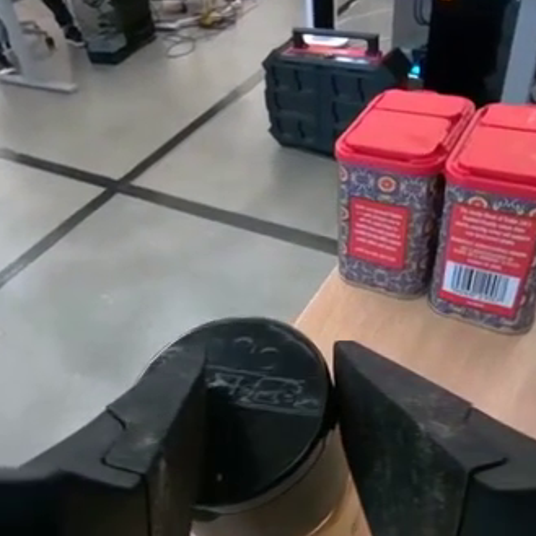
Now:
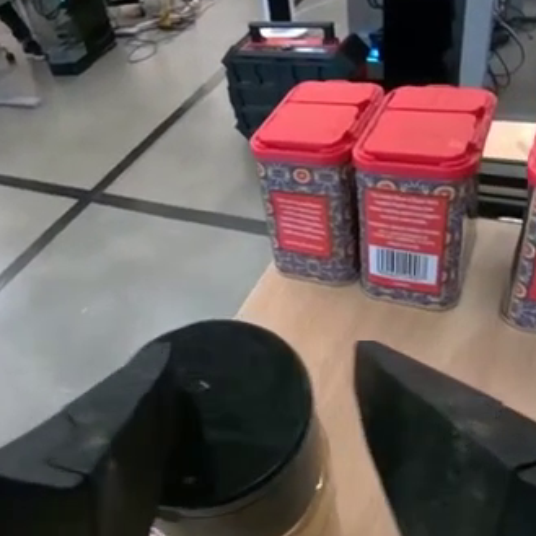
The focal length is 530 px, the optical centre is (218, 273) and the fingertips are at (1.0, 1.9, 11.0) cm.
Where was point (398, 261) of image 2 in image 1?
[476, 280]
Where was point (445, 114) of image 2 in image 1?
out of view
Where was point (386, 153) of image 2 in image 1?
[483, 169]
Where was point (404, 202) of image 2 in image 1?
[495, 221]
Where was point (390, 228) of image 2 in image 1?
[473, 246]
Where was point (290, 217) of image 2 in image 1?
[366, 225]
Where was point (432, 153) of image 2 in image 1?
[532, 174]
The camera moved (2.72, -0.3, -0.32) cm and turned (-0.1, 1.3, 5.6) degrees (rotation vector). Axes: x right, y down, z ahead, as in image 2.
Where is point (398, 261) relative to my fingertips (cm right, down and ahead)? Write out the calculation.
Same point in image 1: (476, 280)
Lens distortion: small
Corrected for the turn = (476, 280) rotated by (0.1, -1.3, -5.6) degrees = (461, 255)
Parallax in x = 461 - 398 = 63 px
Pixels from centre = 461 - 218 = 243 px
Depth = (focal length * move right - pixels from centre * move ahead) / parallax = (530 * 2.72 - 243 * (-0.32)) / 63 = (1441.6 - (-77.76)) / 63 = 1519.36 / 63 = 24.1 cm
Right of the camera = (x - centre x) * depth / focal length = (398 - 218) * 24.1 / 530 = 8.2 cm
Down from the camera = (y - centre y) * depth / focal length = (261 - 273) * 24.1 / 530 = -0.5 cm
Offset = (right, down, depth) - fingertips = (8.2, -0.5, 24.1) - (1.0, 1.9, 11.0) = (7.2, -2.4, 13.1) cm
If I closed now, would that point be between the fingertips? no
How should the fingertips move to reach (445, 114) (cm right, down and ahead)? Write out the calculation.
Same point in image 1: out of view, so can't triangulate
Depth ~ 22.1 cm
Right of the camera ~ 9.6 cm
Down from the camera ~ -6.7 cm
Offset = (right, down, depth) - fingertips = (9.6, -6.7, 22.1) - (1.0, 1.9, 11.0) = (8.6, -8.6, 11.1) cm
If I closed now, would that point be between the fingertips? no
